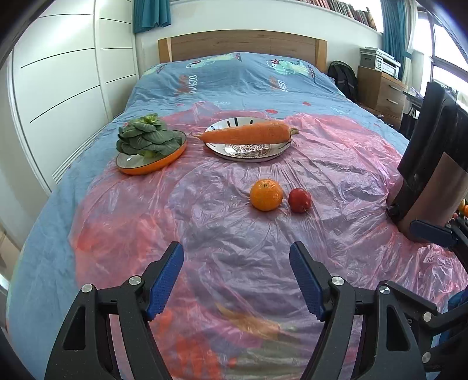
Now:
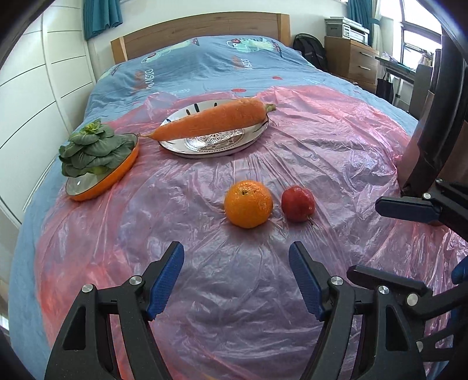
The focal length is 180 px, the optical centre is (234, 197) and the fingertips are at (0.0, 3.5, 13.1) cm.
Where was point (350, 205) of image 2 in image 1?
[338, 208]
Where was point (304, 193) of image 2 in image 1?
[305, 194]
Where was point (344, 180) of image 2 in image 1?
[338, 191]
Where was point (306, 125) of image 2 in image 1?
[320, 149]
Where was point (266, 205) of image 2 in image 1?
[278, 196]
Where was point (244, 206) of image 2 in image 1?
[263, 194]
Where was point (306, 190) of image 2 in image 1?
[307, 192]
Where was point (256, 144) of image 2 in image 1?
[279, 158]
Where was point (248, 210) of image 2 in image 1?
[265, 197]
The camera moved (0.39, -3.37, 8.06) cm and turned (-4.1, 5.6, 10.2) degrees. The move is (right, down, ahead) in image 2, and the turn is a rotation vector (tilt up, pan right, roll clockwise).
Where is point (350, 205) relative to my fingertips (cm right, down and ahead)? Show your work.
Match in image 1: (338, 208)
Lens distortion: significant, but it mostly cancels in the depth
Corrected for the turn = (338, 208) rotated by (4.1, -5.6, -10.2) degrees = (315, 179)
Shift in x = 315 - 350 = -35 px
Pixels from centre = 315 - 234 = 81 px
Depth = (focal length * move right - pixels from centre * move ahead) / shift = (180 * 0.39 - 81 * 8.06) / (-35) = (70.2 - 652.86) / (-35) = -582.66 / (-35) = 16.6 cm
Right of the camera: about 12.5 cm
Down from the camera: about 0.9 cm
Offset = (right, down, depth) - fingertips = (12.5, 0.9, 16.6) - (0.0, 3.5, 13.1) = (12.5, -2.6, 3.5) cm
Is that point where the fingertips would close? no
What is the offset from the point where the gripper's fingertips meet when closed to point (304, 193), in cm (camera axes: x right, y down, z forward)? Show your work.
Match in image 1: (305, 194)
Lens distortion: too large to triangulate
Estimated depth: about 15.5 cm
Right of the camera: about 6.4 cm
Down from the camera: about -0.3 cm
Offset = (right, down, depth) - fingertips = (6.4, -0.3, 15.5) - (0.0, 3.5, 13.1) = (6.4, -3.8, 2.4) cm
Is that point where the fingertips would close? no
